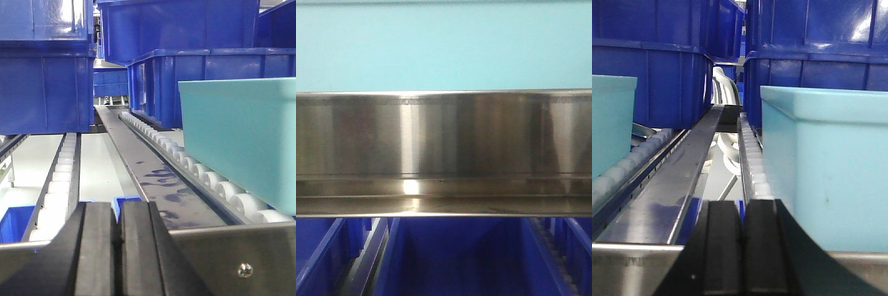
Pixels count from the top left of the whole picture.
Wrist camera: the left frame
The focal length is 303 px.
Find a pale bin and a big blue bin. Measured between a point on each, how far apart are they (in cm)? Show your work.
Pale bin: at (255, 141), depth: about 27.9 cm
Big blue bin: at (7, 92), depth: about 60.8 cm
Difference in the image plane: about 34.8 cm
Depth difference = 60.8 - 27.9 = 32.9 cm
Straight-line distance = sqrt(difference in the image plane^2 + depth difference^2) = sqrt(34.8^2 + 32.9^2) = 47.9 cm
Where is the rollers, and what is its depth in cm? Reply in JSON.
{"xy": [60, 185], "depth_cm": 36.4}
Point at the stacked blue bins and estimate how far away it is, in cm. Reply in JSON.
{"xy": [211, 73], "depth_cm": 64.7}
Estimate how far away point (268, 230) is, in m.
0.19
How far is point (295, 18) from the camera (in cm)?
85.0
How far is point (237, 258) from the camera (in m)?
0.18
